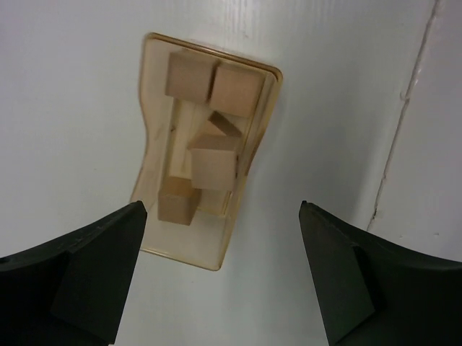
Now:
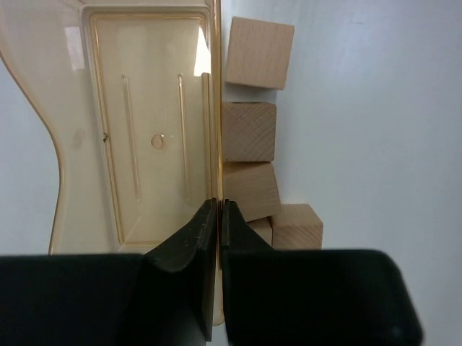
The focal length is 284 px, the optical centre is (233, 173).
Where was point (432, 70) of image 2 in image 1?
[271, 31]
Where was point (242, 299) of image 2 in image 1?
on the gripper
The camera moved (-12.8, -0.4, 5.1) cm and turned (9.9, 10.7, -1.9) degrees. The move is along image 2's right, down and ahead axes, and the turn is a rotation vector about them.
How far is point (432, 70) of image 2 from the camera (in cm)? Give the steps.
Same point in image 1: (271, 31)
Lens distortion: small
Corrected for the turn = (271, 31) rotated by (-9.9, -10.7, 1.9) degrees = (220, 89)
Shift in x = 220 − 432 = -212 px
Pixels from centre = 220 − 233 = -13 px
Depth = (focal length × move right − pixels from centre × move ahead) / shift = (284 × (-12.8) − (-13) × 5.1) / (-212) = (-3635.2 − (-66.3)) / (-212) = -3568.9 / (-212) = 16.8 cm
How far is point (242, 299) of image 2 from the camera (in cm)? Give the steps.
Same point in image 1: it moves with the camera, so can't triangulate
Depth ≈ 3.2 cm
